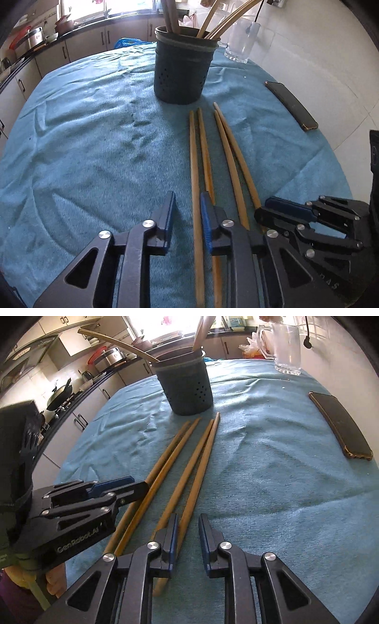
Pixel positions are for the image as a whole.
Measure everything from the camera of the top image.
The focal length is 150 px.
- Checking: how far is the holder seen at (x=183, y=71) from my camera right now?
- 15.0 centimeters
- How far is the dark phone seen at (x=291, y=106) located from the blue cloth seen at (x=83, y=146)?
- 39.0 centimeters
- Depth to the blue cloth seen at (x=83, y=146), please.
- 14.0 centimeters
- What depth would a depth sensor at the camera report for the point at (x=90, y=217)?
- 10.4 centimeters
